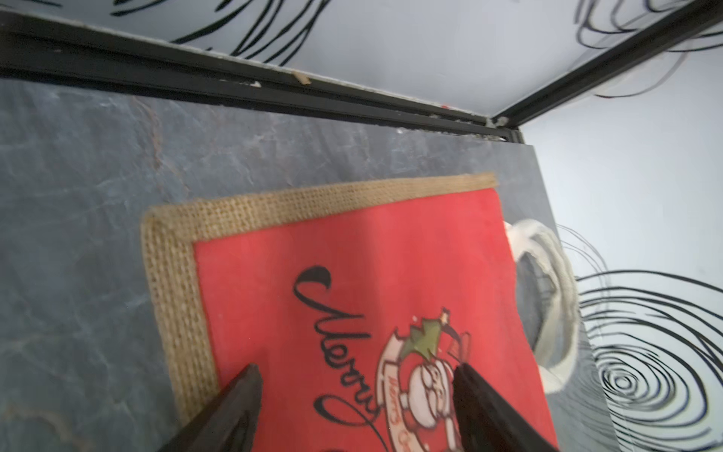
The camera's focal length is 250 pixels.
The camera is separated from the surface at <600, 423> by 35 centimeters.
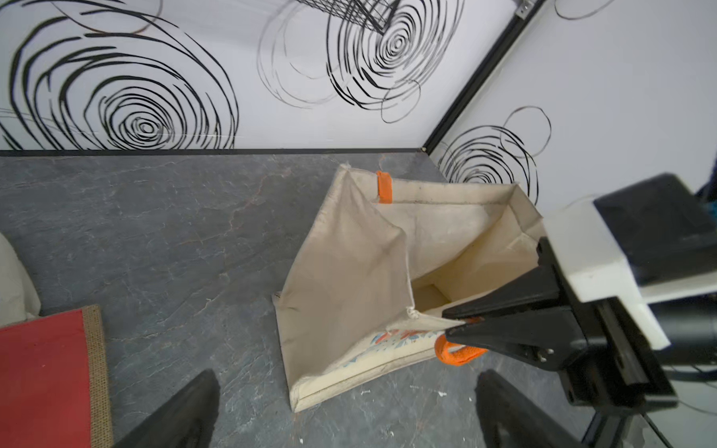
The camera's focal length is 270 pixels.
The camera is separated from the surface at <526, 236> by 35 centimeters.
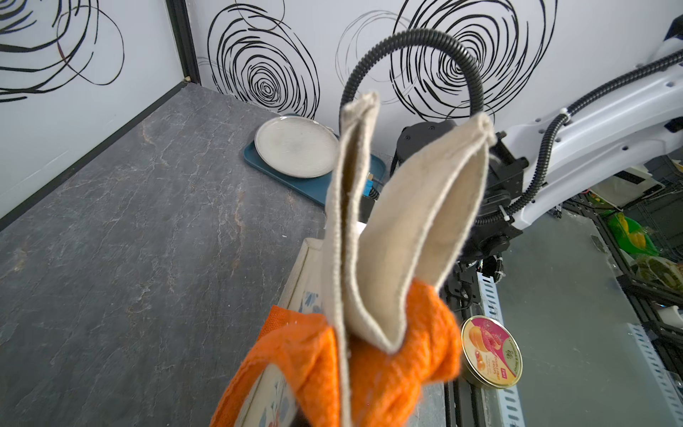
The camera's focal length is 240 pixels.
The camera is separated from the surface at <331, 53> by 58 centimeters.
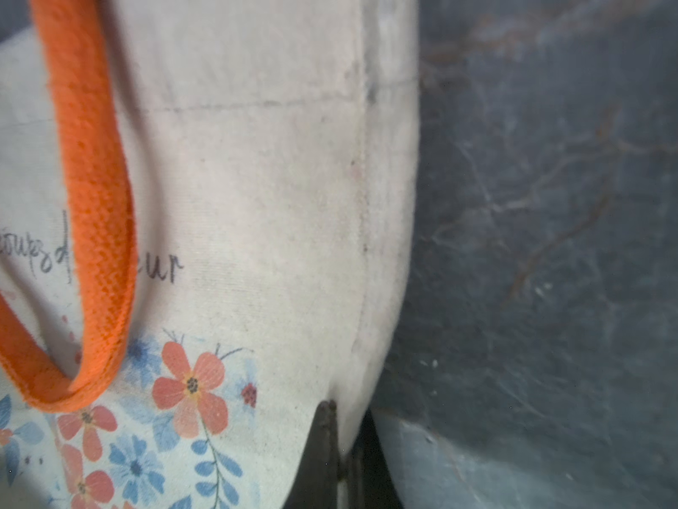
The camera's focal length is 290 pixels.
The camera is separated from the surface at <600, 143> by 6 centimeters.
